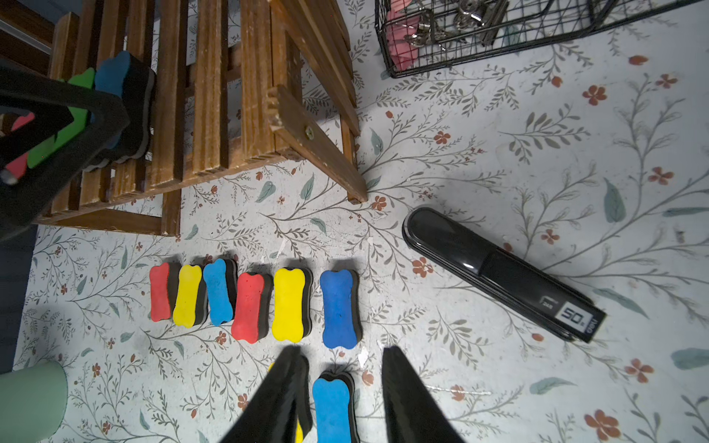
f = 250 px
Query: Does the blue eraser seen at x=338, y=283 fit in 20 millimetres of space side to side? Reply YES or NO.
Result: NO
Query: Does the yellow eraser seen at x=291, y=326 measure wider than 20 millimetres across? Reply YES or NO.
Result: YES
